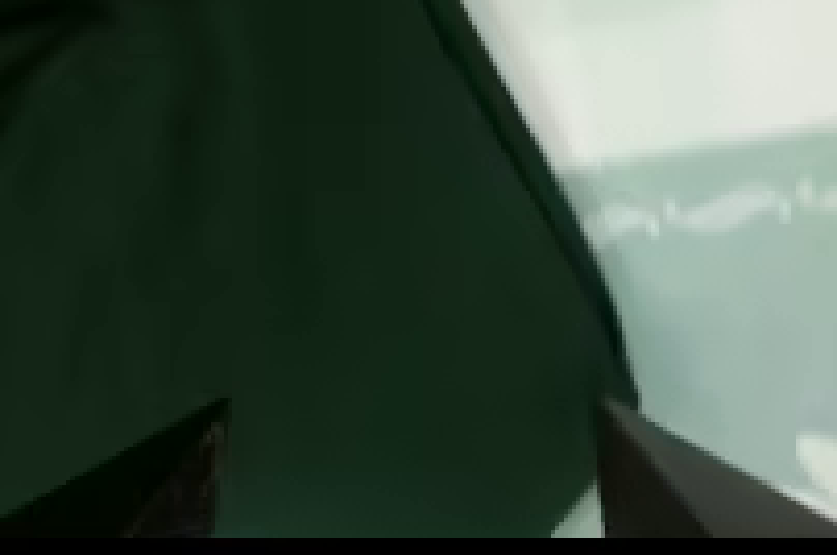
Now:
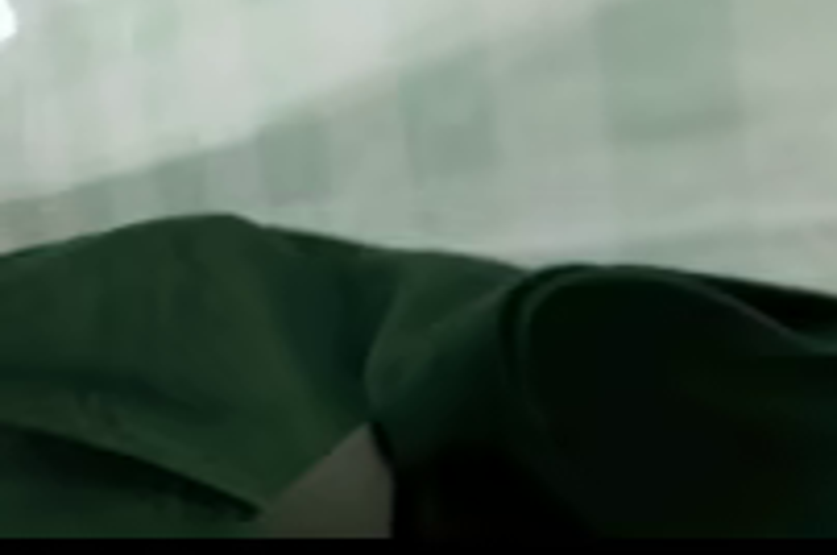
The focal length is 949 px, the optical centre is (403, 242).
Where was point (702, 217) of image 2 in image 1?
out of view
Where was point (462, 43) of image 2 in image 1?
out of view
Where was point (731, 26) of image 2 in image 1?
out of view
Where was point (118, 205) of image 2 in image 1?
out of view
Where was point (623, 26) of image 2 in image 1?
out of view
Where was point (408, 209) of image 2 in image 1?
out of view
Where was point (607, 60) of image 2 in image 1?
out of view
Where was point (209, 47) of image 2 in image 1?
out of view
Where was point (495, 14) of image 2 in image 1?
out of view
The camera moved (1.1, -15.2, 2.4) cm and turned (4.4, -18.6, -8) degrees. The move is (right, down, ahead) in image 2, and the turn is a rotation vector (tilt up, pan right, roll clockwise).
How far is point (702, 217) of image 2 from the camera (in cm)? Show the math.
In image 1: out of view, so can't triangulate
Estimated depth ≈ 24.7 cm
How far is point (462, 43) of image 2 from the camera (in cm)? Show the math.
In image 1: out of view, so can't triangulate
Estimated depth ≈ 29.5 cm
